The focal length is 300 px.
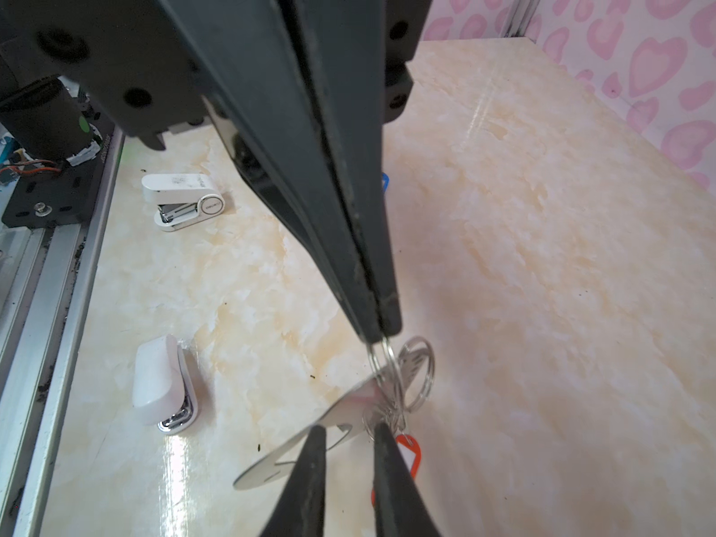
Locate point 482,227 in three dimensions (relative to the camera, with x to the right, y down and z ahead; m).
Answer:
(0.135, -0.042, 0.331)

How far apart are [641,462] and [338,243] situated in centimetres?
29.7

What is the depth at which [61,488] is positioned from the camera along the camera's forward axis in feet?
0.60

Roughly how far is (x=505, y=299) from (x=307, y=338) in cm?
18.5

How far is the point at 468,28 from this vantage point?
654mm

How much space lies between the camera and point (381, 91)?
0.06 m

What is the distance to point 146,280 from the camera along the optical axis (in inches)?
10.33

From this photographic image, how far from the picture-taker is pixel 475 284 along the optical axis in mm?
292

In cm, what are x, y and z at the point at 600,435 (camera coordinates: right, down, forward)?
(18.3, 11.8, 23.1)

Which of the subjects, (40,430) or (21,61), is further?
(21,61)

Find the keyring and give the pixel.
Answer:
[294, 458]

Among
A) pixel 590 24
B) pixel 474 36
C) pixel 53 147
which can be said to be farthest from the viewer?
pixel 474 36

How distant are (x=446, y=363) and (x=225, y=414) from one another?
0.570 feet

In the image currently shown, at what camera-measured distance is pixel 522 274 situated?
0.995 feet

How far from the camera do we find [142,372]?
0.19m

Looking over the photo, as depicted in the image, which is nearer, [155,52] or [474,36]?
[155,52]

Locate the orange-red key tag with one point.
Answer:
(408, 453)

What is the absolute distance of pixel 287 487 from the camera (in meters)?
0.07
